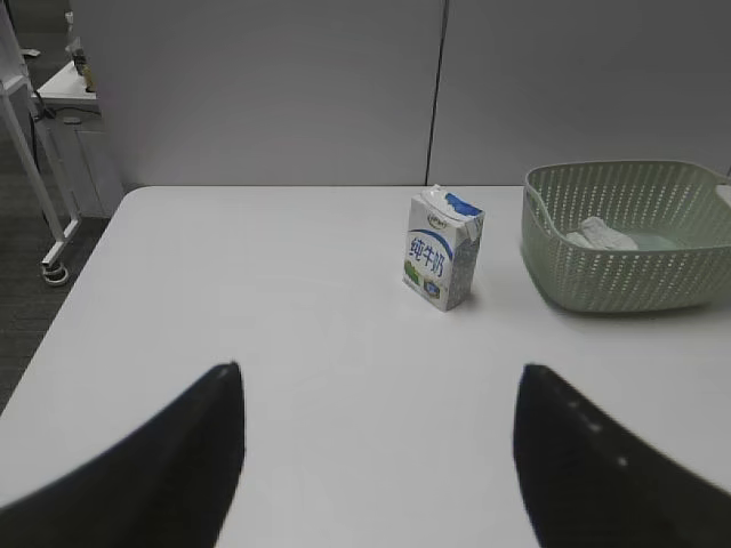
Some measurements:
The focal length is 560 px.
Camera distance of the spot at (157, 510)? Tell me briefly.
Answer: Roughly 77 millimetres from the viewpoint.
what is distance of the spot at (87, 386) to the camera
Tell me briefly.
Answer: Depth: 485 millimetres.
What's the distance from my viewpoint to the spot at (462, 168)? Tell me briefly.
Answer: Estimated at 716 millimetres.
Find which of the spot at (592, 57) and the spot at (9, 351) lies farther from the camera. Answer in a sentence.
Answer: My answer is the spot at (9, 351).
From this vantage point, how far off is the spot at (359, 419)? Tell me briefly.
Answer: Around 462 millimetres.
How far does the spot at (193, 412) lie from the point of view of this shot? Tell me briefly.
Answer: Approximately 94 millimetres.
